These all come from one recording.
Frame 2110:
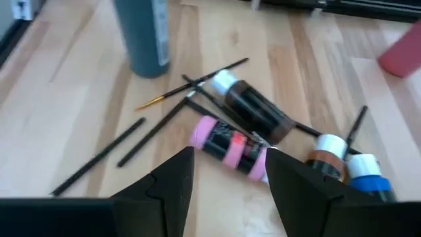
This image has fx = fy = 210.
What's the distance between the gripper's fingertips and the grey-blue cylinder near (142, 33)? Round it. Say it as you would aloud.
Sixteen centimetres
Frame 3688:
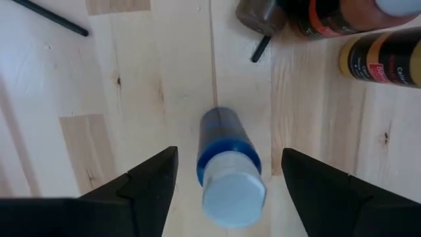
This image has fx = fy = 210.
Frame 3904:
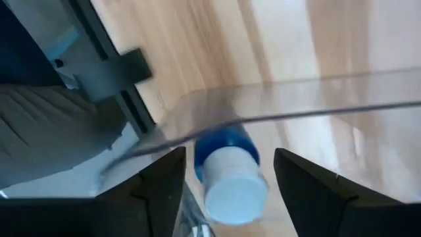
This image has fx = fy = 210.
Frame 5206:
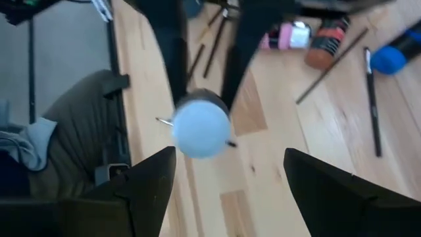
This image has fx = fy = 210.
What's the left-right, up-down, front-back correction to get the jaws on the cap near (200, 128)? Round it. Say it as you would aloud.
Left by one centimetre, up by two centimetres, back by one centimetre
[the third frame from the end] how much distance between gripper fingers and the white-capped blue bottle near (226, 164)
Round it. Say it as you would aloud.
Two centimetres
